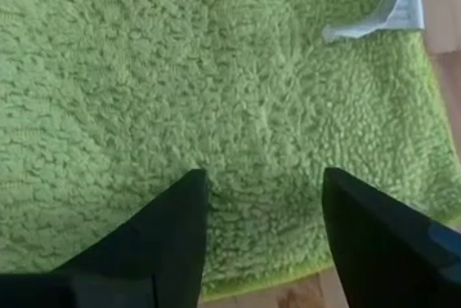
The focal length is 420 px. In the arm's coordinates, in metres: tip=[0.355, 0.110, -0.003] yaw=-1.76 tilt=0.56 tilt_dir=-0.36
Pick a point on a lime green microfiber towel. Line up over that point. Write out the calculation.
Lime green microfiber towel: pixel (101, 12)
Spot straight below the gripper: (261, 187)
Gap right in the picture: about -0.045 m
Gap up in the picture: about 0.046 m
Picture right, in the arm's axes = (cos(yaw), sin(yaw)) = (cos(-1.76), sin(-1.76)) = (-0.188, -0.982)
Picture up, in the arm's axes = (-sin(yaw), cos(yaw)) = (0.982, -0.188)
Move = gap right * picture right + gap up * picture up = -0.045 * (-0.188, -0.982) + 0.046 * (0.982, -0.188) = (0.054, 0.036) m
New position = tip + move = (0.355, 0.110) + (0.054, 0.036) = (0.409, 0.146) m
Length of the move = sqrt(0.054^2 + 0.036^2) = 0.065 m
Already lined up (within 0.02 m)? 0.065 >= 0.02, so no
